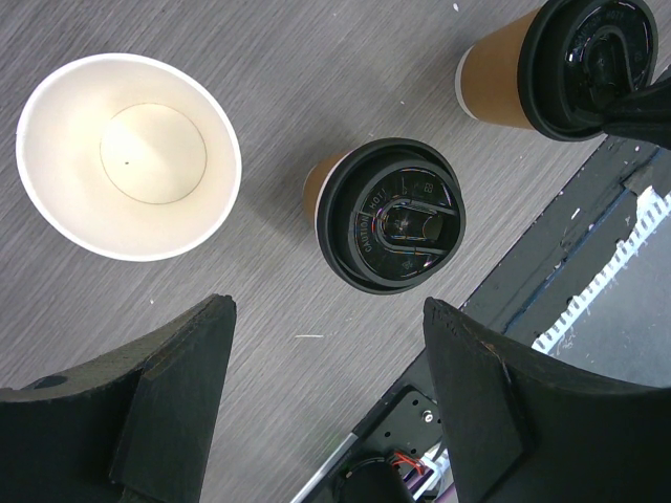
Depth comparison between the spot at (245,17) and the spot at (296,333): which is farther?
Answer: the spot at (296,333)
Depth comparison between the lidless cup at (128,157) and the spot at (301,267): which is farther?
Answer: the spot at (301,267)
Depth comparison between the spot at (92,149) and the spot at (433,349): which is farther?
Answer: the spot at (92,149)
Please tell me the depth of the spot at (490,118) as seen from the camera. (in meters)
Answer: 0.301 metres
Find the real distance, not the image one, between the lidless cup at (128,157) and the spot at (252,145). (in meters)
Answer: 0.081 metres
